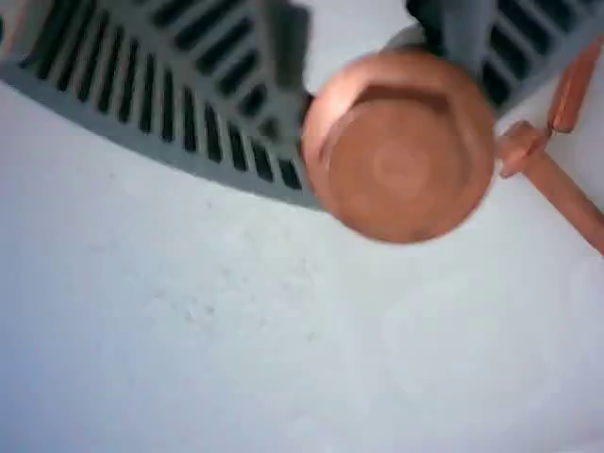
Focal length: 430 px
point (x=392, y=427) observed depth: 28.7 cm
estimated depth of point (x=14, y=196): 27.3 cm
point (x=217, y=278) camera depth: 28.4 cm
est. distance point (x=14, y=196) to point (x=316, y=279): 20.2 cm
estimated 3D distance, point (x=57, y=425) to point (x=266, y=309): 14.2 cm
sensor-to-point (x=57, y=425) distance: 25.7 cm
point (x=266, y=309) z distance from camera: 28.5 cm
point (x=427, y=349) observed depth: 30.2 cm
